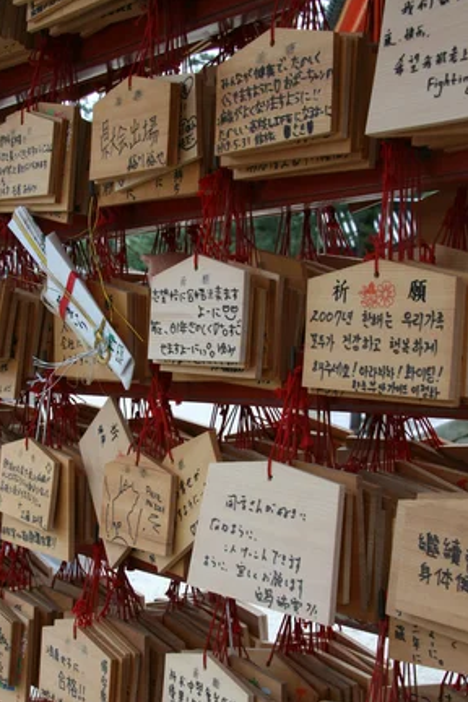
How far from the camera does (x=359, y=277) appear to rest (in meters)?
0.98

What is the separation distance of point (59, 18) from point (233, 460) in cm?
73

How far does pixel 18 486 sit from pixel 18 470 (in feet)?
0.09

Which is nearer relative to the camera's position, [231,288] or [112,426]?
[231,288]

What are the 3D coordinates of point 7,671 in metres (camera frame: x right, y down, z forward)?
(-0.39, 0.55, 1.55)

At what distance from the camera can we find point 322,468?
1.04 meters

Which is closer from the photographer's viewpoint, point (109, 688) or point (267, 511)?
point (267, 511)

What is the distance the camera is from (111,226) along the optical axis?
144 centimetres

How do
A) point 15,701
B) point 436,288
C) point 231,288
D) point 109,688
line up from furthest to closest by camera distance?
point 15,701
point 109,688
point 231,288
point 436,288

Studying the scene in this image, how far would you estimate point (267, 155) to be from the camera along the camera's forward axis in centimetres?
113

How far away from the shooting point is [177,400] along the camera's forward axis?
1.36 meters

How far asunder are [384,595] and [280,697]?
0.23 meters

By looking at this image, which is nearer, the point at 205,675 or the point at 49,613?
the point at 205,675

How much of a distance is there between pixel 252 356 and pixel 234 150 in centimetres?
25

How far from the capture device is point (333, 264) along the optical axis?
1253mm

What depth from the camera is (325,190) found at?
45.9 inches

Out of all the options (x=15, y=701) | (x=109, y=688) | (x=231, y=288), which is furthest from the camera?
(x=15, y=701)

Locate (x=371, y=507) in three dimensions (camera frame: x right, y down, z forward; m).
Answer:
(0.15, 0.18, 1.02)

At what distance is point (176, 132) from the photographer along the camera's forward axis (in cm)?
120

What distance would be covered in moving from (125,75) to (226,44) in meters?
0.25

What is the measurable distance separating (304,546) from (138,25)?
2.69ft

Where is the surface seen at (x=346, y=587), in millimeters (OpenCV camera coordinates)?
(125, 263, 1012)

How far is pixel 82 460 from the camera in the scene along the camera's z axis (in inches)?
56.1
